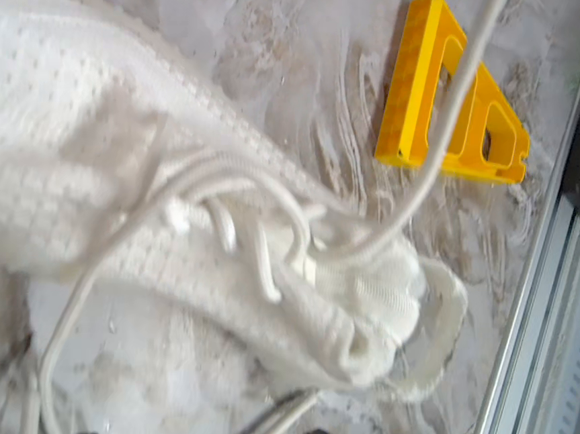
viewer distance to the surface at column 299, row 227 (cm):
15.3
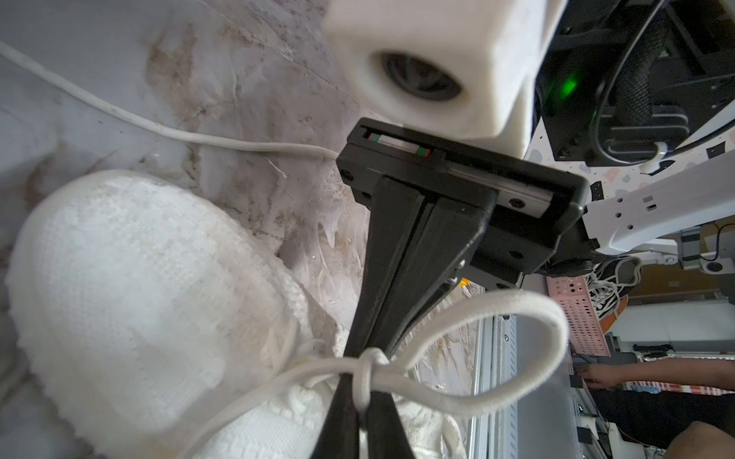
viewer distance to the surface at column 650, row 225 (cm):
30.0
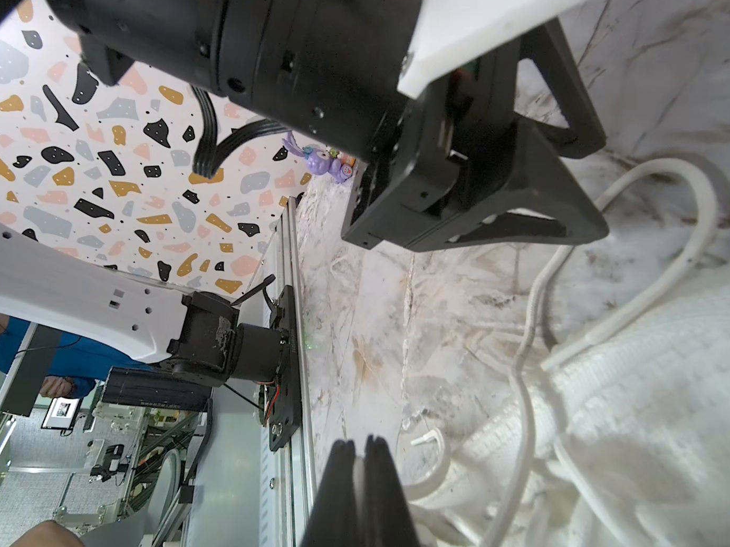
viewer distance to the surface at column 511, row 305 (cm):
19.7
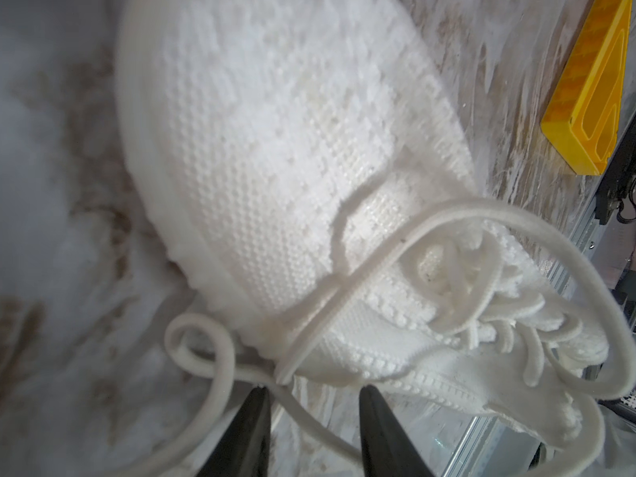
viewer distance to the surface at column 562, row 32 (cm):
17.1
